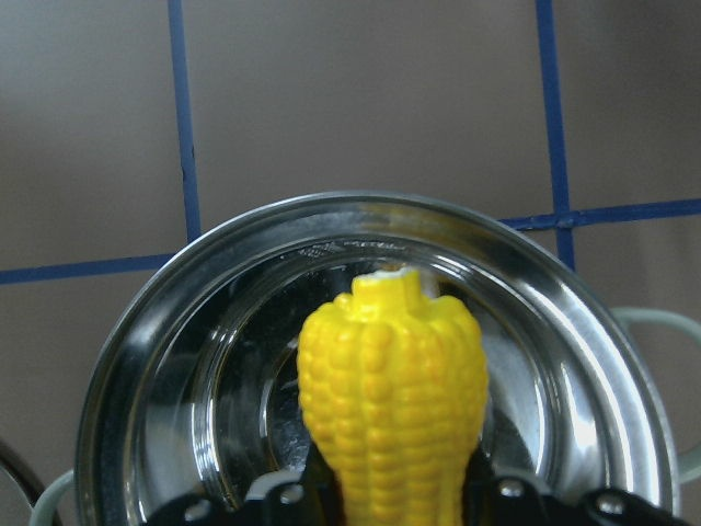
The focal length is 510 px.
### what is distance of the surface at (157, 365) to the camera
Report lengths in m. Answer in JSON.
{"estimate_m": 0.232}

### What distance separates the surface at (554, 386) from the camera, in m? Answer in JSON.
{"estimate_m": 0.226}

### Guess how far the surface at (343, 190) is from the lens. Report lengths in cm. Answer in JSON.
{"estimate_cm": 33.6}

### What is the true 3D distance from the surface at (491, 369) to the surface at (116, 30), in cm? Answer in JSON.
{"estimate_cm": 33.2}

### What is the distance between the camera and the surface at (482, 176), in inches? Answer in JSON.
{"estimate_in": 12.9}

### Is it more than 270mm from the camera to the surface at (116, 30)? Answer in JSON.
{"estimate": true}

